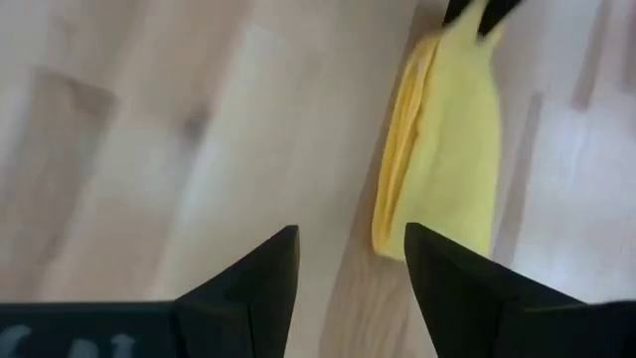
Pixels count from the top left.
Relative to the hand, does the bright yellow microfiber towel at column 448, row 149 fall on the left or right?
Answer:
Right, as far as I can tell.
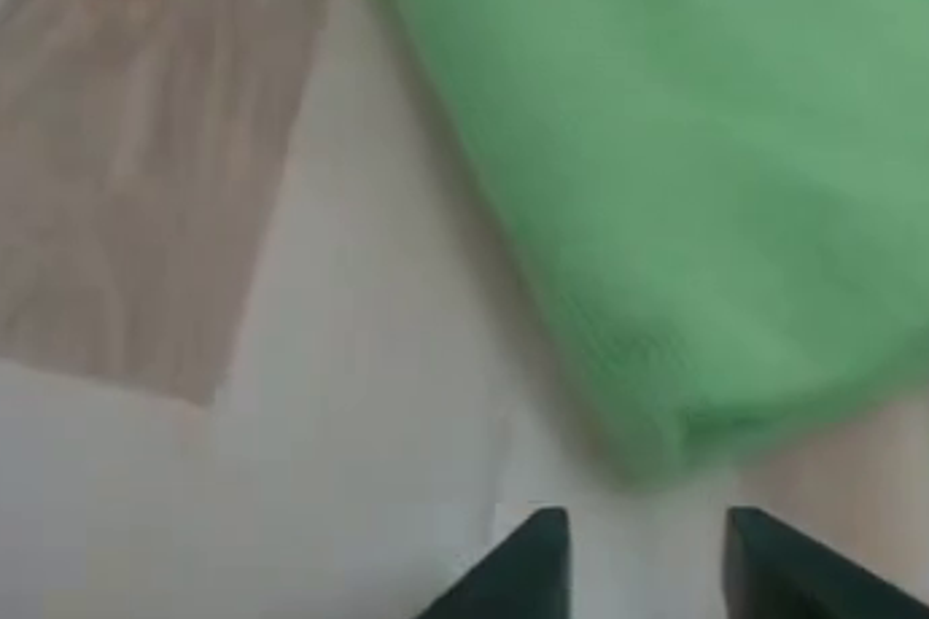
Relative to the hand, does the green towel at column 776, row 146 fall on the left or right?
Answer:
Right, as far as I can tell.
